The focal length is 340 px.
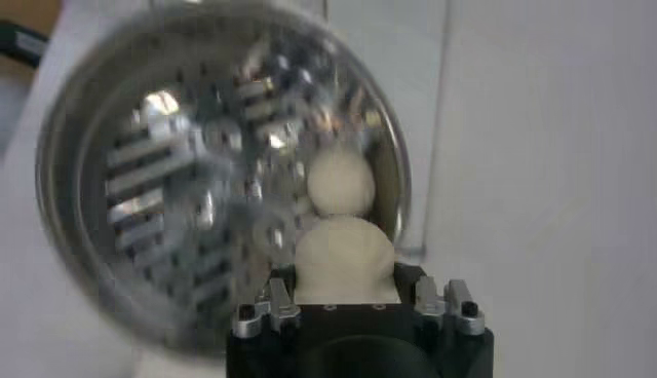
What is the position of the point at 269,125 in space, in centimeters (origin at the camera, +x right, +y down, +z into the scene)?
(-6.5, -7.4, 35.9)

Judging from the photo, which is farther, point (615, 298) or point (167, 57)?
point (615, 298)

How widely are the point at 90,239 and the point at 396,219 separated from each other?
26.1 centimetres

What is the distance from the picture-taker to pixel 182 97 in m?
0.329

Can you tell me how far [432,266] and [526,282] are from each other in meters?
0.140

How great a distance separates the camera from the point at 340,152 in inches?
13.77

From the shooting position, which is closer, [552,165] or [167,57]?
[167,57]

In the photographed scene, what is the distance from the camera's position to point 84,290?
0.741 feet

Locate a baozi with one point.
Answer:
(346, 255)

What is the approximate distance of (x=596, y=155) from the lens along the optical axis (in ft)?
1.582

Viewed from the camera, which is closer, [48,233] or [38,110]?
[48,233]

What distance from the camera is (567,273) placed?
0.462 metres

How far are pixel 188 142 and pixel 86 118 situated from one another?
3.21 inches

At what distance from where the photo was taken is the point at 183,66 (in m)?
0.332

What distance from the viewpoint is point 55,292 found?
38.3cm

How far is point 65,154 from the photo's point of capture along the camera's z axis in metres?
0.248

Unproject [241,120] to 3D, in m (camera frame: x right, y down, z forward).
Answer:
(-0.092, -0.077, 0.349)

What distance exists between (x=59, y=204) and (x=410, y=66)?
0.588m
